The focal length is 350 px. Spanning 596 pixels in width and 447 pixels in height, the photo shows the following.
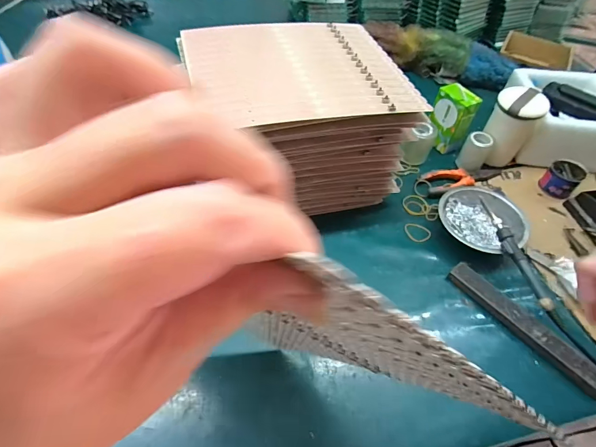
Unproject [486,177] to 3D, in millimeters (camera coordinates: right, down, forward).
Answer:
(329, -81, 606)

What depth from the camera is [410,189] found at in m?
0.603

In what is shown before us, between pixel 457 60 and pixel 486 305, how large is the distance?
55.7 cm

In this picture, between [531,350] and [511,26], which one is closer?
[531,350]

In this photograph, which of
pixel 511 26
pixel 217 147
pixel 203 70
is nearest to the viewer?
pixel 217 147

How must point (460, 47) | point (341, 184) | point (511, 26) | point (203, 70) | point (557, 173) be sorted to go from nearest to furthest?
point (203, 70) → point (341, 184) → point (557, 173) → point (460, 47) → point (511, 26)

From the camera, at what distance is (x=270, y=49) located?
19.11 inches

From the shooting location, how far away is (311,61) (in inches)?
18.58

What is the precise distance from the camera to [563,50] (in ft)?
2.658

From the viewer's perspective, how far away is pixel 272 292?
0.098 meters

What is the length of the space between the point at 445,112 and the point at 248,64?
1.207 feet

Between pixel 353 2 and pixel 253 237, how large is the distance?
3.355ft

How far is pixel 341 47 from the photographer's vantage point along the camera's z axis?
1.645ft

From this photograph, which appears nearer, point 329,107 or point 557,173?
point 329,107

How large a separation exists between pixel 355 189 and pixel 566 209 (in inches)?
14.37

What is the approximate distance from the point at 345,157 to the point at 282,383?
0.975ft

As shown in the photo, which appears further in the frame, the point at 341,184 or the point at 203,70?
the point at 341,184

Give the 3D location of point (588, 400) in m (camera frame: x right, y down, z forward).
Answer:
(0.340, 0.207, 0.406)

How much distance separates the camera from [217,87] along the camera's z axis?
416 mm

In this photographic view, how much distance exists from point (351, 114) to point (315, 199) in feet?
0.480

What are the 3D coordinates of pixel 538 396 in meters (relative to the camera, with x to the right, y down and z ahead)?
(0.292, 0.211, 0.422)

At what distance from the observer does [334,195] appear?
525 mm

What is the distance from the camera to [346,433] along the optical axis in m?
0.374
